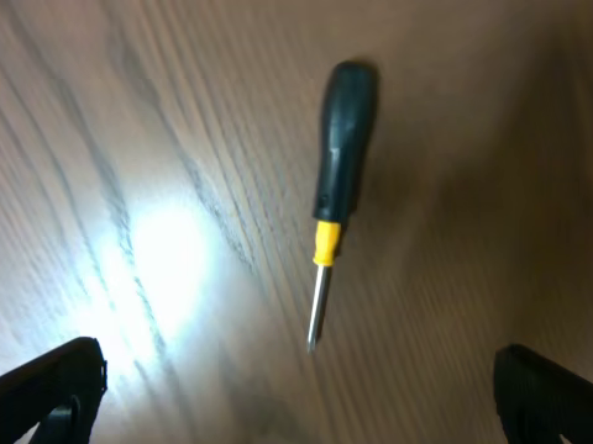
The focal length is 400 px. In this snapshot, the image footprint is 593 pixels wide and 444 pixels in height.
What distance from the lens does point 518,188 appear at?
0.21 metres

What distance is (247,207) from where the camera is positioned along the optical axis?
0.711 feet

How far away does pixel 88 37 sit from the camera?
0.678 ft

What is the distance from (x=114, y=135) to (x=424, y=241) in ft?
0.57

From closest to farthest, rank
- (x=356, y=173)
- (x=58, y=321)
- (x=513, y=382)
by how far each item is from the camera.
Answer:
(x=513, y=382)
(x=356, y=173)
(x=58, y=321)

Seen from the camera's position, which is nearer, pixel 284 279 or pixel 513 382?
pixel 513 382

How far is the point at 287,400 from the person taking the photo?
0.23 metres

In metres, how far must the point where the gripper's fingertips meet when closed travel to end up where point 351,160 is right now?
0.12

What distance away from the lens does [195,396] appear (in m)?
0.24

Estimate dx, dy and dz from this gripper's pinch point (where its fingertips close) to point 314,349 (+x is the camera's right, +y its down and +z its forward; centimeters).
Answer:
(1.0, 3.9, 13.3)

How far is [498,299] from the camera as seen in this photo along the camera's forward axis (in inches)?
8.58

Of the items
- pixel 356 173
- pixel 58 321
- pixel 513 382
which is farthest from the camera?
pixel 58 321

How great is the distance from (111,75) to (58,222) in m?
0.09

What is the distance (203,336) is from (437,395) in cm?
13.9

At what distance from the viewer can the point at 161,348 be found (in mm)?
233

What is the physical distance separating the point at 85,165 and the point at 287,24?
0.429 feet

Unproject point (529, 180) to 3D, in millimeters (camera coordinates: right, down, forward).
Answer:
(121, -22, 207)

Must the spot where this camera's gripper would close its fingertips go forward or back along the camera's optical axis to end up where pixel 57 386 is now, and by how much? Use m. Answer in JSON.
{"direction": "back", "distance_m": 0.017}

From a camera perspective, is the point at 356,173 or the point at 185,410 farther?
the point at 185,410

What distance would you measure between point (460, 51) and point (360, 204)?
91mm

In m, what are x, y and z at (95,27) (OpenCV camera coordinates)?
(-0.103, -0.100, 0.206)

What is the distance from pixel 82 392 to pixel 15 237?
18.1 centimetres

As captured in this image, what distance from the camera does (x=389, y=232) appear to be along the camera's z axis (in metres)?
0.21

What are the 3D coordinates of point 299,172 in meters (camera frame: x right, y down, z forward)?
(0.002, -0.026, 0.212)

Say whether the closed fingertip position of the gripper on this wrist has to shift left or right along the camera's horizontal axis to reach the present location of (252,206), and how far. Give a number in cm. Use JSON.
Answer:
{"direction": "left", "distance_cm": 2.3}

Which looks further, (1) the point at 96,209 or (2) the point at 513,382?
(1) the point at 96,209

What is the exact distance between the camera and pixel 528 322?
0.22 metres
